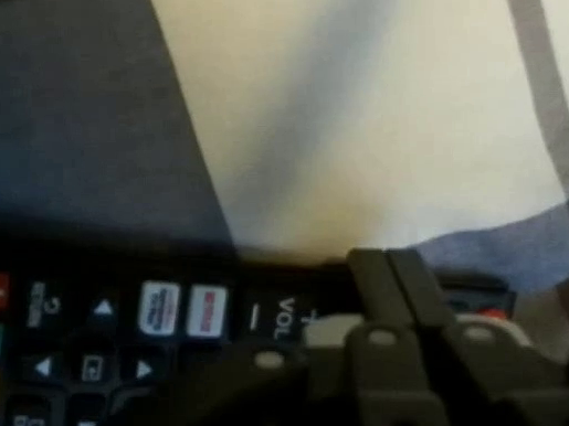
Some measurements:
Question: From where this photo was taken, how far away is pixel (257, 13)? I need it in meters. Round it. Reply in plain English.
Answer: The range from the camera to pixel (257, 13) is 0.16 m.

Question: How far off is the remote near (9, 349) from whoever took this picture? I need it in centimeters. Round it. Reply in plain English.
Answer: The remote near (9, 349) has a depth from the camera of 14 cm.

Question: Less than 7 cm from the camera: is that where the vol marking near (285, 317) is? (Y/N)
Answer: N

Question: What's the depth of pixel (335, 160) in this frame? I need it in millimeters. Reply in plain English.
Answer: The distance between the lens and pixel (335, 160) is 167 mm.

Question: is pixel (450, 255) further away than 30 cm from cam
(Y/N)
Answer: N

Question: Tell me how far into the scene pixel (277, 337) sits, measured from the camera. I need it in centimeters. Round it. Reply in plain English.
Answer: The camera sees pixel (277, 337) at a depth of 16 cm.

